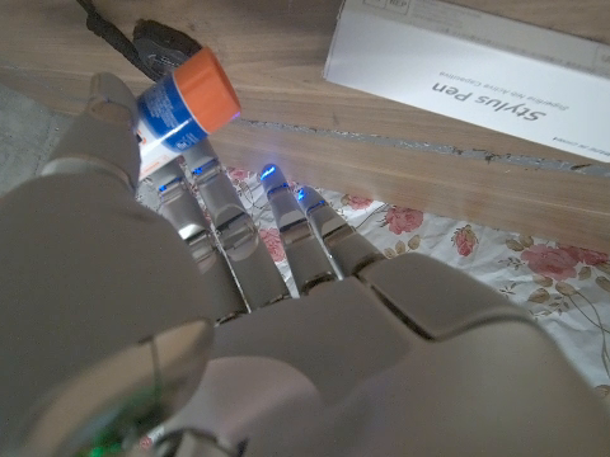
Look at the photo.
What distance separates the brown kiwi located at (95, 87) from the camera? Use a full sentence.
I can't answer that: there isn't a brown kiwi in the photo.
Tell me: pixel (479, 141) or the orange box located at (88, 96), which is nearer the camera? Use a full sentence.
I'd need a view that shows the orange box, and this one doesn't.
How far is the flat white box located at (503, 64) from where the picture was taken? Tell me briefly.
It's 153 mm away.
